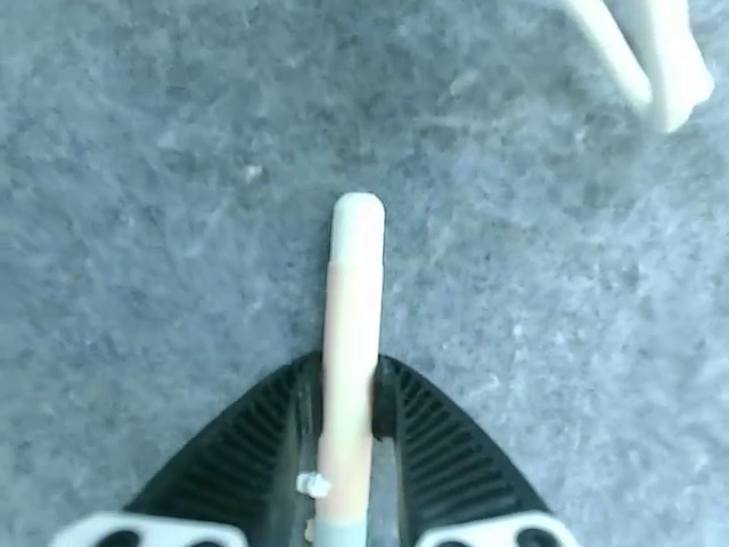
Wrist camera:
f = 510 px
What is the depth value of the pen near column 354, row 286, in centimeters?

11.0 cm

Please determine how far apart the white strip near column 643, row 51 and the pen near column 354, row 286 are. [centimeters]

7.7 cm

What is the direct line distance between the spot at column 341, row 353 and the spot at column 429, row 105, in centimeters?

5.6 cm

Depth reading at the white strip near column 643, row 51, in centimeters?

10.6 cm

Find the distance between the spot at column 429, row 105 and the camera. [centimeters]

10.8 cm

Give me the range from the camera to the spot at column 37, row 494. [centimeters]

12.2 cm

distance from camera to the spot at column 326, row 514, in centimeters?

11.7 cm

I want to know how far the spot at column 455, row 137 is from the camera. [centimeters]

10.9 cm

